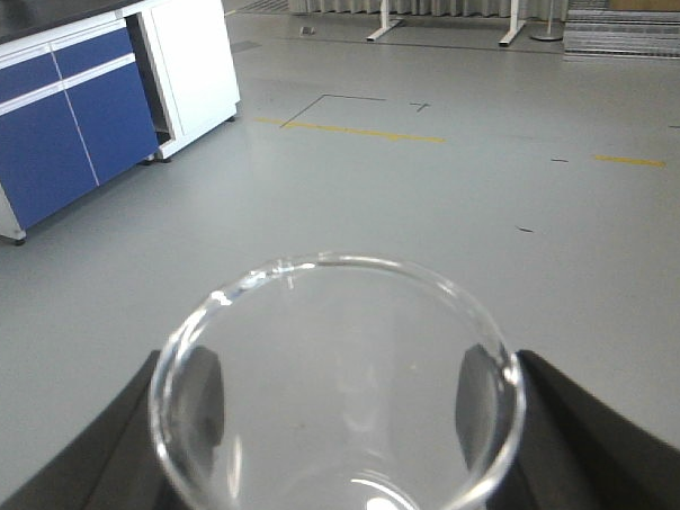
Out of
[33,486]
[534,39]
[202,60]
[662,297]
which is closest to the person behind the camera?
[33,486]

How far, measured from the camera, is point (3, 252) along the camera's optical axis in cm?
216.8

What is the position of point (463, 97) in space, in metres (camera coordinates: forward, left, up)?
(3.175, -0.705, 0.905)

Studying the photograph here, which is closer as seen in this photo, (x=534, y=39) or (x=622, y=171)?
(x=622, y=171)

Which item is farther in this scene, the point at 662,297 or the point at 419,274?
the point at 662,297

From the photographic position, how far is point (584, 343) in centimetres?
155.6

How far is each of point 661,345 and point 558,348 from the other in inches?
10.68

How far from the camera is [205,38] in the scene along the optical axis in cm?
279.4

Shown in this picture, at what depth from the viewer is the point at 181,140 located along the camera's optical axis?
278.9 cm

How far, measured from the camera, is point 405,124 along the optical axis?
2916 mm

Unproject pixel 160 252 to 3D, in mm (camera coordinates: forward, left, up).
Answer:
(2088, 671, 9)

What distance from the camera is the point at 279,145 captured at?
281.3cm

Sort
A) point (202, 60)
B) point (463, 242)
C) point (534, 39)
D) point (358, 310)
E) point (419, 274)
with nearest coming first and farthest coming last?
point (419, 274) → point (358, 310) → point (463, 242) → point (202, 60) → point (534, 39)

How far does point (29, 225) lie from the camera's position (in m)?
2.174

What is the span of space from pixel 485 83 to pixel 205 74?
5.403 feet

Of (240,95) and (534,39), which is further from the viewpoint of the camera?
(534,39)

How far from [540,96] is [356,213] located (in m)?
1.561

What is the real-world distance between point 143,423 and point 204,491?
1.7 centimetres

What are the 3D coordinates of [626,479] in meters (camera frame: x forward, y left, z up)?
(0.082, -0.042, -0.033)

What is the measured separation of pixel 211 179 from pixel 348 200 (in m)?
0.692

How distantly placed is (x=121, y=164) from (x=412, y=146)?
1.350 meters

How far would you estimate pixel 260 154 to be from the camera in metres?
2.742

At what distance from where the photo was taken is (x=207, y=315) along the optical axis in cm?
15.4
